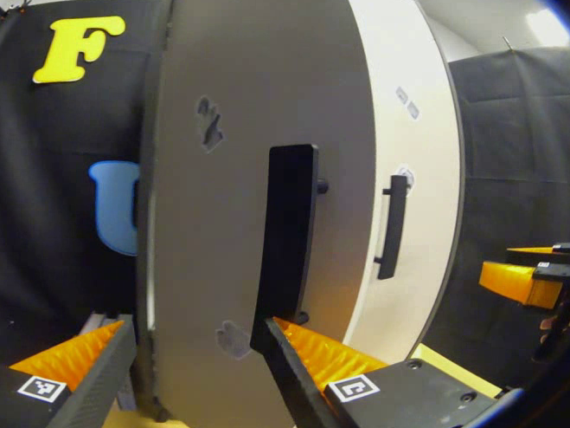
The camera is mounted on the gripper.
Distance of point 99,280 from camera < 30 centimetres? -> no
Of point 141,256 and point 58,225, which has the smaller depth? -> point 141,256
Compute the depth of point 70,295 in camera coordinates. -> ~60.8 centimetres
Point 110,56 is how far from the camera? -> ~57.6 centimetres
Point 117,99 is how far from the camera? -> ~60.5 centimetres
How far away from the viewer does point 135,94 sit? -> ~62.6 centimetres
